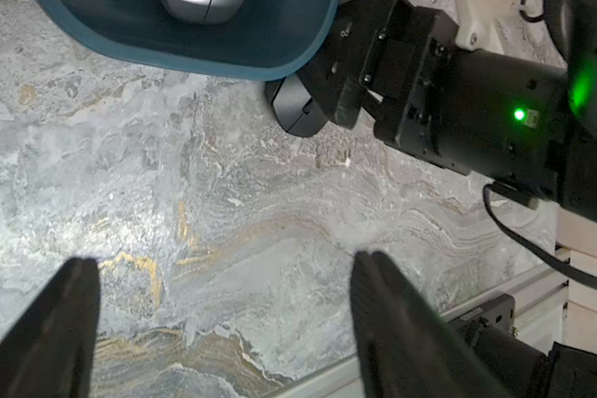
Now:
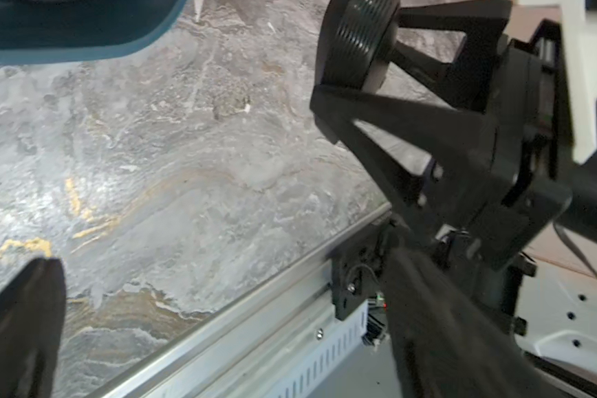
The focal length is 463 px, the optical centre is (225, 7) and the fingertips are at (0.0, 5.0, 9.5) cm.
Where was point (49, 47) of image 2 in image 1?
[199, 58]
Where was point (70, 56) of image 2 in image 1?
[215, 70]
